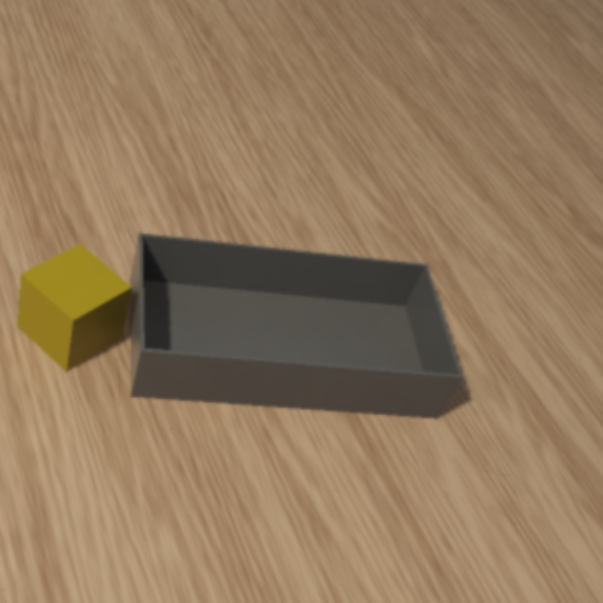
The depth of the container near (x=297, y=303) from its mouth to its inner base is 3.3 centimetres.
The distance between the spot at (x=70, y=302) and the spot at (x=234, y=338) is 10.0 centimetres.
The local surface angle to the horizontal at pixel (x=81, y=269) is 0 degrees.
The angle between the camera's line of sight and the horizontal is 42 degrees.
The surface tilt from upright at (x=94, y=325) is 0 degrees.
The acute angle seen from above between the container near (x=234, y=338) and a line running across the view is 8 degrees.
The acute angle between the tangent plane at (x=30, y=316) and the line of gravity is 0 degrees.
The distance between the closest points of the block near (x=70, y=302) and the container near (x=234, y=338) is 0.4 centimetres.
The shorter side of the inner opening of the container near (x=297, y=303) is 8.1 centimetres.
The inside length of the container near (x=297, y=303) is 16.3 centimetres.
